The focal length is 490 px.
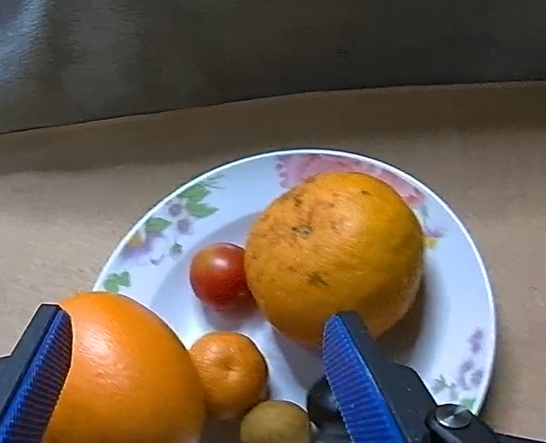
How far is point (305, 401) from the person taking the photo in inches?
8.00

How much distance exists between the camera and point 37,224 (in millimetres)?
307

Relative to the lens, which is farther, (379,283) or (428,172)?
(428,172)

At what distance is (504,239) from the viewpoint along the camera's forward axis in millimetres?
221

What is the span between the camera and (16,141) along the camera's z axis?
13.59 inches

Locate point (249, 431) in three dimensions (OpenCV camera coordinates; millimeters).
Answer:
(-7, 83, 182)

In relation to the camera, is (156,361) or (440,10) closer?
(156,361)

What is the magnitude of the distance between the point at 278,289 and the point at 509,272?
4.44 inches

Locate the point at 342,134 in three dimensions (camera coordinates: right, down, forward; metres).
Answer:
(0.040, -0.049, 0.275)

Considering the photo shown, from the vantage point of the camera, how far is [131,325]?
16.1 centimetres

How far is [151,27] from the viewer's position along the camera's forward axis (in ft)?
0.818

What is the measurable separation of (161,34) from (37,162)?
15.7 cm

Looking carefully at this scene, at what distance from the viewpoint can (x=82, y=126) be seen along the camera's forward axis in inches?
12.69

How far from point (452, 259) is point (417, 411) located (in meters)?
0.126

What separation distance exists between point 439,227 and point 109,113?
8.66 inches

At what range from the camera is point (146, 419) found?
0.469ft

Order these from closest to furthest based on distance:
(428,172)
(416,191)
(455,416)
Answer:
(455,416), (416,191), (428,172)

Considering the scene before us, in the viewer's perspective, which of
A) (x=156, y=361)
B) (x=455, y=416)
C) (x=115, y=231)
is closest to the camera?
(x=455, y=416)

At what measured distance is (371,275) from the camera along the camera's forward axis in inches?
6.76

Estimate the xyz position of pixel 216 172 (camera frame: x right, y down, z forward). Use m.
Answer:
(-0.029, -0.025, 0.253)

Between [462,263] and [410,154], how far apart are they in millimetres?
83

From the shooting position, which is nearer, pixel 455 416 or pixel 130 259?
pixel 455 416
